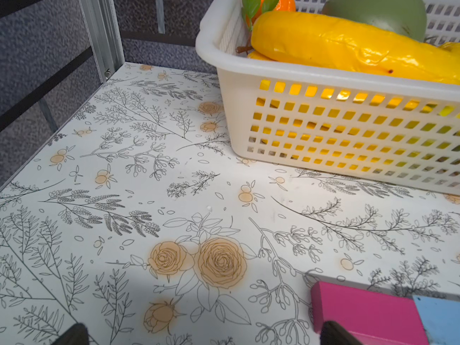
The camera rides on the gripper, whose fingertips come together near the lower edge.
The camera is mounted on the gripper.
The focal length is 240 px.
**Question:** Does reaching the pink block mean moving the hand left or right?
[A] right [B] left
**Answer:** A

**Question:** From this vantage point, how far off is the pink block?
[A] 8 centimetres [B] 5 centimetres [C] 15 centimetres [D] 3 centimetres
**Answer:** C

